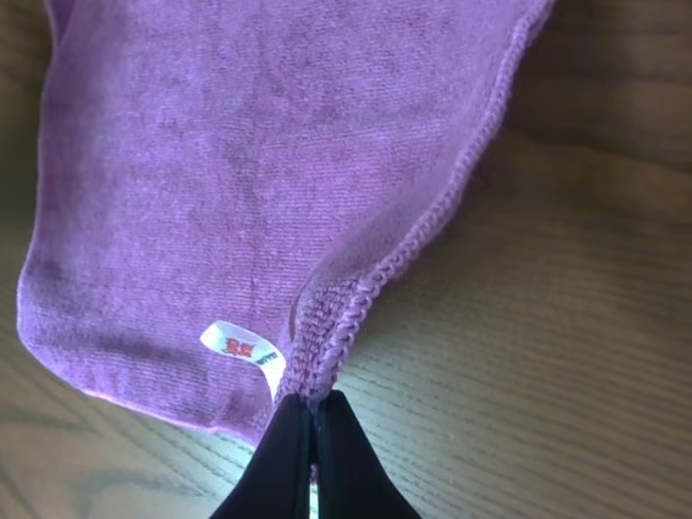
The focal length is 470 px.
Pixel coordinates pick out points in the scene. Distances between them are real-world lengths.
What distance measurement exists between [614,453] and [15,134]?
0.36 meters

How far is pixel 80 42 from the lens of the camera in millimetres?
258

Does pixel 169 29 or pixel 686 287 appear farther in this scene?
pixel 169 29

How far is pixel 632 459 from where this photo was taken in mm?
172

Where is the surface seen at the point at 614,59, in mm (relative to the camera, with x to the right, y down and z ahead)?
(96, -72, 176)

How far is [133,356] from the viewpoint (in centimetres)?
22.9

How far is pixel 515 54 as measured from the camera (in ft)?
0.56

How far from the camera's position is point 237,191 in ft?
0.72

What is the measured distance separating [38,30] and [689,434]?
0.39m

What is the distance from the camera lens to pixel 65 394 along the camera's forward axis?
0.26 meters

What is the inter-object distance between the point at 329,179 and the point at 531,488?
146 mm

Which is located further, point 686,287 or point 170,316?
point 170,316

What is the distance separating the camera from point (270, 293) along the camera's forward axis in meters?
0.21

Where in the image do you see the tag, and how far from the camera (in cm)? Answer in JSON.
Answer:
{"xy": [242, 348], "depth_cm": 21.7}

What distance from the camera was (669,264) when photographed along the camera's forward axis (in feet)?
0.56

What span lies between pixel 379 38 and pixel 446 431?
0.17 metres

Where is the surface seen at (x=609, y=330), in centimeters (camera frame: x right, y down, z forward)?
(9.4, 2.6, 17.5)

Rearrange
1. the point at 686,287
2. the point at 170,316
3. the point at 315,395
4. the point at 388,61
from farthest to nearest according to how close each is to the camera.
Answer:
the point at 170,316
the point at 388,61
the point at 686,287
the point at 315,395
